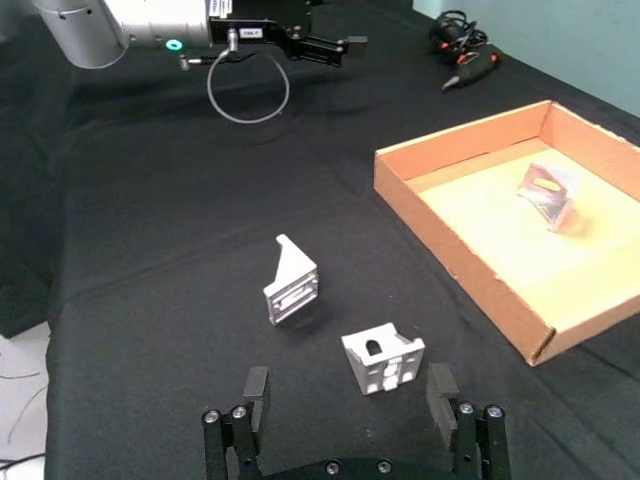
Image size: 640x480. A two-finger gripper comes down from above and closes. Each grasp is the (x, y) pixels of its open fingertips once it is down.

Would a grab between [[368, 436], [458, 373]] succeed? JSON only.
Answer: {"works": false, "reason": "slips"}

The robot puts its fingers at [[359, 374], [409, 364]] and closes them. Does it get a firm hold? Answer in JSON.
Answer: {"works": false, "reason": "too_narrow"}

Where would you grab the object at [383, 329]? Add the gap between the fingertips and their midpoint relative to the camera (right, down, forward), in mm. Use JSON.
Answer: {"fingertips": [[318, 384], [445, 348]], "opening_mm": 80, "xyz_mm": [39, 74, 235]}

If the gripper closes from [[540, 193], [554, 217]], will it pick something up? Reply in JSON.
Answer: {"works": false, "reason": "too_narrow"}

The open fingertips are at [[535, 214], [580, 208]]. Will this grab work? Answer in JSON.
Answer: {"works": true}

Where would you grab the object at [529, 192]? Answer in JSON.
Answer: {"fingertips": [[507, 176], [589, 234]]}

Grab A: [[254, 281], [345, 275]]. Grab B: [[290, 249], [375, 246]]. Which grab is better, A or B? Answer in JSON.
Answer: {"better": "A", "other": "finger_hits_object"}

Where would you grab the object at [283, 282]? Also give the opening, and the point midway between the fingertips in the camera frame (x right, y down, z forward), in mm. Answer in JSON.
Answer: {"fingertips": [[246, 302], [341, 280]], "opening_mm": 68, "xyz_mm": [-17, 36, 278]}

